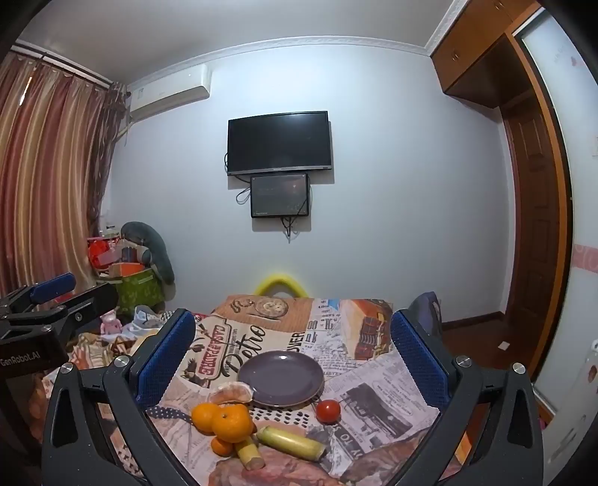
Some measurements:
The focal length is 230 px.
point x=387, y=178 further than 68 centimetres from cam
Answer:
yep
From the camera's viewpoint, is point x=478, y=351 closer in than point x=326, y=437?
Answer:
nope
Which has the larger distance to the camera, point x=366, y=433 or point x=139, y=363?
Answer:
point x=366, y=433
depth of point x=454, y=121
Answer:
136.1 centimetres
Find the distance between point x=163, y=418 and the camera.
Answer:
30.1 centimetres
